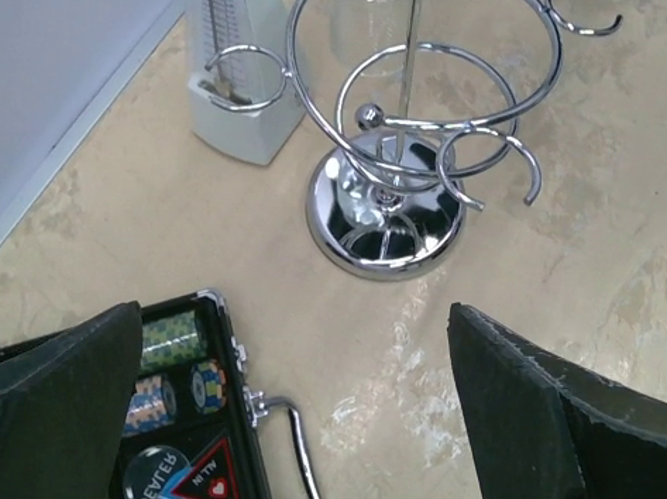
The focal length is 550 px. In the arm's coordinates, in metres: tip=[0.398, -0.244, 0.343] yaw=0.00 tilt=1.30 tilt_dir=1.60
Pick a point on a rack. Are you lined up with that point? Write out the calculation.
Rack: at (406, 124)
Where the gripper would land if lowered vertically: (342, 434)
Offset right in the picture ≈ 0.043 m
Offset up in the picture ≈ 0.110 m
Picture right, in the arm's axes = (cos(yaw), sin(yaw)) = (cos(0.00), sin(0.00)) = (1.000, 0.000)
Picture up, in the arm's axes = (-sin(yaw), cos(yaw)) = (0.000, 1.000)
Move = offset right * picture right + offset up * picture up = 0.043 * (1.000, 0.000) + 0.110 * (0.000, 1.000) = (0.043, 0.110) m
New position = tip + move = (0.398, -0.244) + (0.043, 0.110) = (0.441, -0.134) m
Distance to move = sqrt(0.043^2 + 0.110^2) = 0.118 m
Lined up (within 0.02 m)? 0.118 >= 0.02, so no
